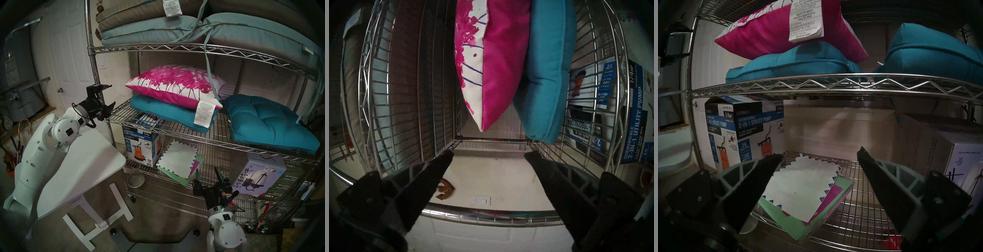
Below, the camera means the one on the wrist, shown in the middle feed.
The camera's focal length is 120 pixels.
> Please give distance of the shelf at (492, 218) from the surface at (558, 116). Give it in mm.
Somewhere around 221 mm.
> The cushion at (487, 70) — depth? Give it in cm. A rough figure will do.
19 cm, roughly.
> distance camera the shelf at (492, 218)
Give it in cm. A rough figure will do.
The depth is 17 cm.
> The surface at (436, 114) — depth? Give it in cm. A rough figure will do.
I'd say 40 cm.
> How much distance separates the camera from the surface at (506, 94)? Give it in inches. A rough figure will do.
Roughly 9 in.
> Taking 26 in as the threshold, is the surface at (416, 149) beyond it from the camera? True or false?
false
